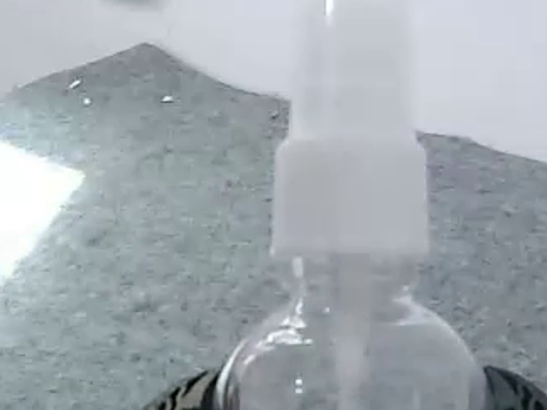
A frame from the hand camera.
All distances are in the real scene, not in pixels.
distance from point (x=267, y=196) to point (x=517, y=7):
20.5 cm
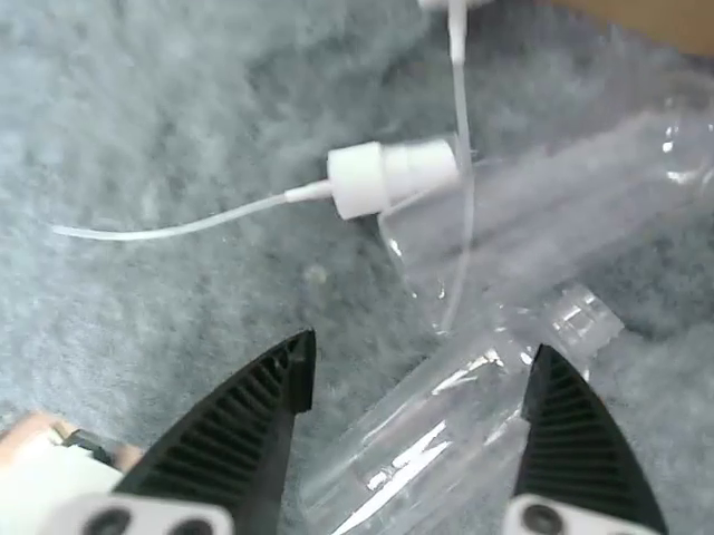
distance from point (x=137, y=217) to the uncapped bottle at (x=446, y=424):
15.2 cm
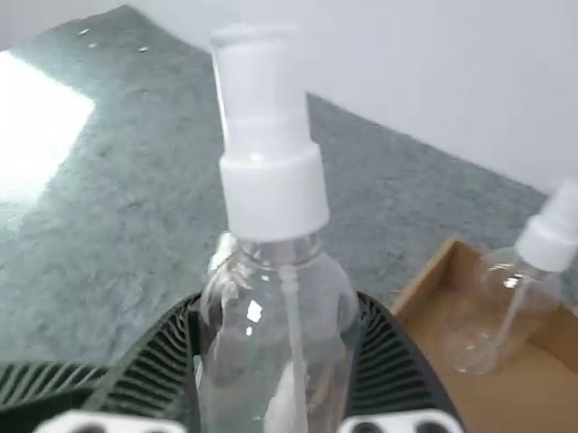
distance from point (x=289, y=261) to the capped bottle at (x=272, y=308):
1.3 cm
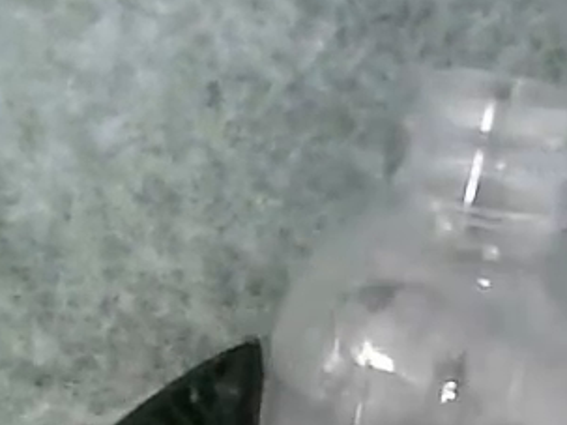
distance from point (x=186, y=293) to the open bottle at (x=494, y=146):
4.9 cm
